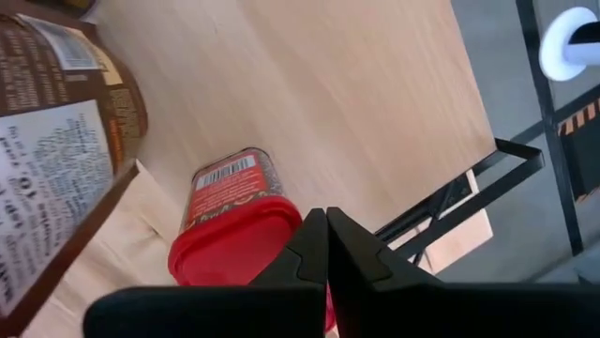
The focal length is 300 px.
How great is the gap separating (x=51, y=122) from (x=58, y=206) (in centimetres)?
2.5

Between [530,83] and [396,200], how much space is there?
5.190 feet

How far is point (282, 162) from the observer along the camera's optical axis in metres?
0.183

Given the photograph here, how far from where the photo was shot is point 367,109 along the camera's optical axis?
7.28 inches

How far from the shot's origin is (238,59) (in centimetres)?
16.1

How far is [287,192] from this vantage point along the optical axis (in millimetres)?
190

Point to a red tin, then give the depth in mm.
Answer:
(225, 203), 116 mm

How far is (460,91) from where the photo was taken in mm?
195

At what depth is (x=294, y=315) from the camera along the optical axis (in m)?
0.035

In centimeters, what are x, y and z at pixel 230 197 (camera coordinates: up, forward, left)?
(-1.1, 11.9, 2.6)

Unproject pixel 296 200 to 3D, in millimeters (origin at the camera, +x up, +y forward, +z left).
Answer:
(-19, 193, 0)

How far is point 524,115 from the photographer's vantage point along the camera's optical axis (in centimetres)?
141.8

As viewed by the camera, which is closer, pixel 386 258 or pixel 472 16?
pixel 386 258

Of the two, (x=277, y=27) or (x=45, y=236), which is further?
(x=277, y=27)

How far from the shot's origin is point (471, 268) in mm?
1653

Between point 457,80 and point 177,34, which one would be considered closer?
point 177,34

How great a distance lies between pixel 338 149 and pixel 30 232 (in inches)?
5.88
